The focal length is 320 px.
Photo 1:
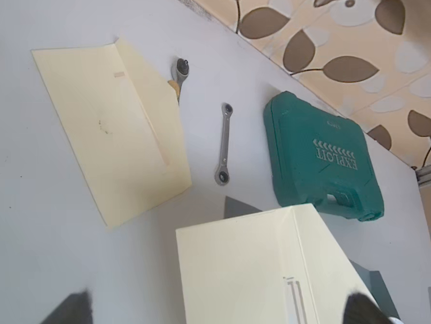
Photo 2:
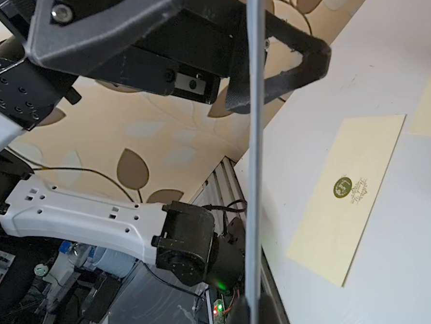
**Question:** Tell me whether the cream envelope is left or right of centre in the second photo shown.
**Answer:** right

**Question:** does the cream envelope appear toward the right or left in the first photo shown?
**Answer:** left

